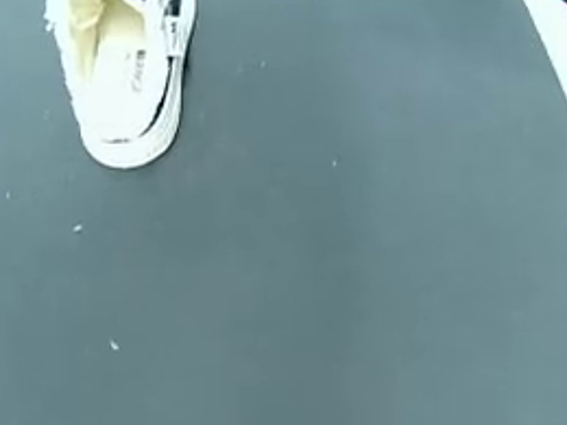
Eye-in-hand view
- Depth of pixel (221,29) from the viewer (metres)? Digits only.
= 0.409
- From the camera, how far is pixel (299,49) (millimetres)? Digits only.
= 408
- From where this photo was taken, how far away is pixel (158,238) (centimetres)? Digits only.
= 33.1
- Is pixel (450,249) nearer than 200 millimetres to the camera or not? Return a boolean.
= false
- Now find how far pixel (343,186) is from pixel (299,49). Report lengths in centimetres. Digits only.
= 14.3
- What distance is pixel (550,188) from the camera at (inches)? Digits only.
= 15.4
